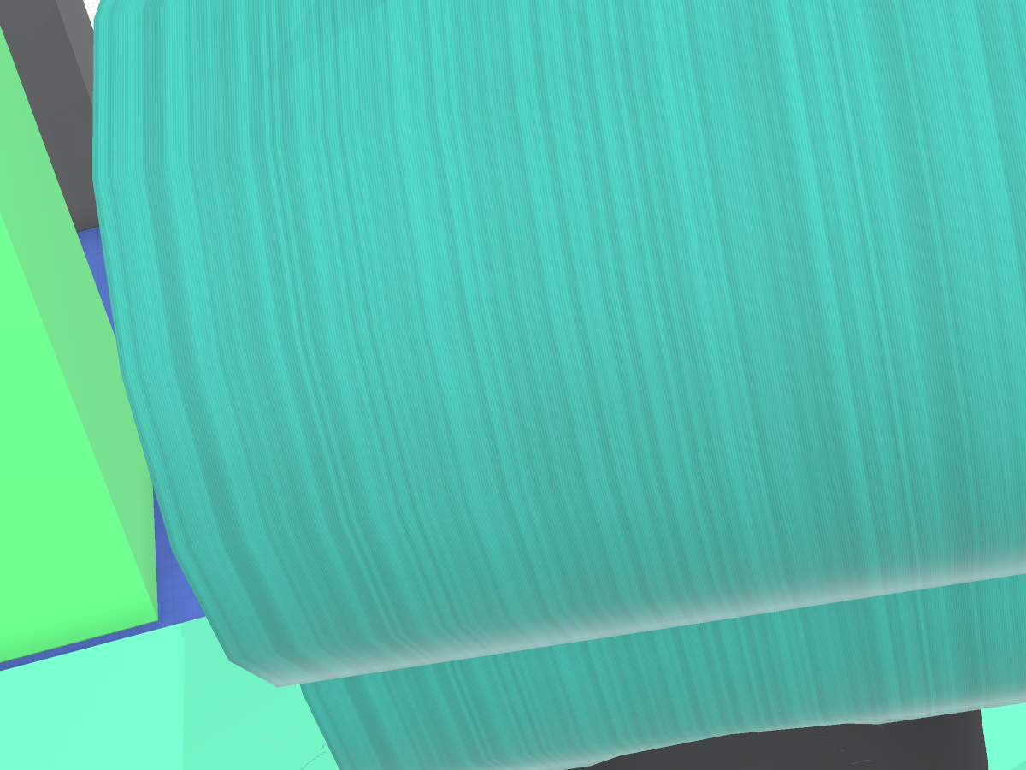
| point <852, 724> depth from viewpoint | 35.7 cm. |
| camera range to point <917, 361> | 26.7 cm. |
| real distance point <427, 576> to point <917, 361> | 6.4 cm. |
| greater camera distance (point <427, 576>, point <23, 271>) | Point <23, 271>. |
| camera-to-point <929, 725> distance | 37.0 cm. |
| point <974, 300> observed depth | 26.4 cm. |
